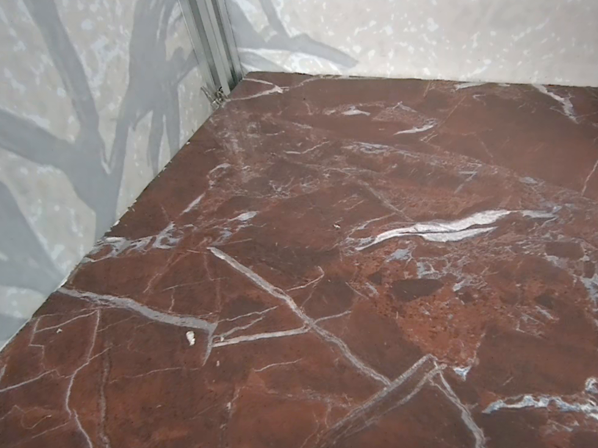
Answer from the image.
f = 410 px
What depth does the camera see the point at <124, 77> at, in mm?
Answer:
About 389 mm
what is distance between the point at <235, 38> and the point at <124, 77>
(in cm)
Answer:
About 14 cm
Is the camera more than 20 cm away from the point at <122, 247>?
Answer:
Yes
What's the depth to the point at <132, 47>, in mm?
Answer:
About 395 mm
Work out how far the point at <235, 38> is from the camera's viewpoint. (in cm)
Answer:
About 48 cm
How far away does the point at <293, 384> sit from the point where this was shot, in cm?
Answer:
About 19 cm
